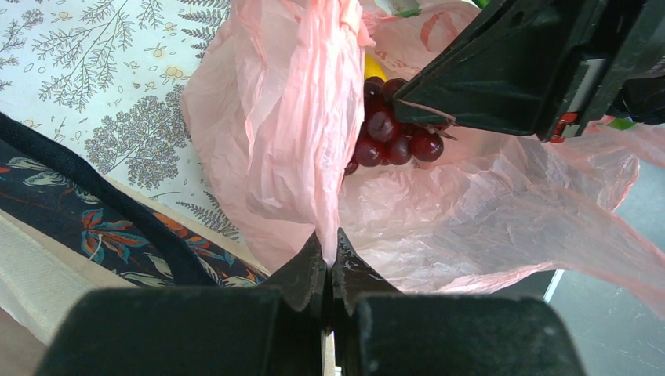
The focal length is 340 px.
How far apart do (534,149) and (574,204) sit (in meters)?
0.05

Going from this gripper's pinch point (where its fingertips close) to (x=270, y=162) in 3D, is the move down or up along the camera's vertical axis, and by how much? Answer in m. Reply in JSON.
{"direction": "up", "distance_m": 0.029}

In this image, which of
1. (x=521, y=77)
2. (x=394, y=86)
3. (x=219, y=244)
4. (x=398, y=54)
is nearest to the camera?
(x=521, y=77)

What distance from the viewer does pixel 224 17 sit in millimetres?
368

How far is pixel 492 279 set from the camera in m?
0.24

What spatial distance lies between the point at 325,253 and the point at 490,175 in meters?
0.23

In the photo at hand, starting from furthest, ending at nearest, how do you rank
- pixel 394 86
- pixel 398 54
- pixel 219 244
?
pixel 219 244
pixel 398 54
pixel 394 86

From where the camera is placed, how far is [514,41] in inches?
6.45

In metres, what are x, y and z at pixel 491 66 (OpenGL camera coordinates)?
(0.083, 0.066, -0.176)

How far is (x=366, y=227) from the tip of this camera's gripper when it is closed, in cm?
14.7

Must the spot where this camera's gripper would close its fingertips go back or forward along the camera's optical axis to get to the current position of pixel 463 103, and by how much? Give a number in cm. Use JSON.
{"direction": "forward", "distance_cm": 4.6}

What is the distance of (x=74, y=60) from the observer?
1.096 ft

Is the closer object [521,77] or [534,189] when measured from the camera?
[521,77]

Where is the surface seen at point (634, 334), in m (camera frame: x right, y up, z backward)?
(0.356, -0.169, -0.397)

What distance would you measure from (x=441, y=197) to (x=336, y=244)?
216 mm

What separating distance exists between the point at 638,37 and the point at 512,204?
0.15 m

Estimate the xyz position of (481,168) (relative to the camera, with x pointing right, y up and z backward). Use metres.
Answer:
(0.129, 0.021, -0.295)

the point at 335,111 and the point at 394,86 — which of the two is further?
the point at 394,86

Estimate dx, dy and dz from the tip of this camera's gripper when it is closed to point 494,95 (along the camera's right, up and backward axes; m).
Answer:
(0.092, 0.072, -0.038)

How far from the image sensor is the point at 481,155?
29.5cm

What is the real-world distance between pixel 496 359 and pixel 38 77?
44.3 cm

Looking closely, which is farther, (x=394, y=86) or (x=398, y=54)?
(x=398, y=54)

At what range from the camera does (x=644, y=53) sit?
15.1 cm

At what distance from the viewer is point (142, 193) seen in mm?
326

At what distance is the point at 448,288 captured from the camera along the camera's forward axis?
23.3 centimetres

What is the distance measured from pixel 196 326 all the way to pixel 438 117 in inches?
7.75

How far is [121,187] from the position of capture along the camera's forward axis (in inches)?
12.74
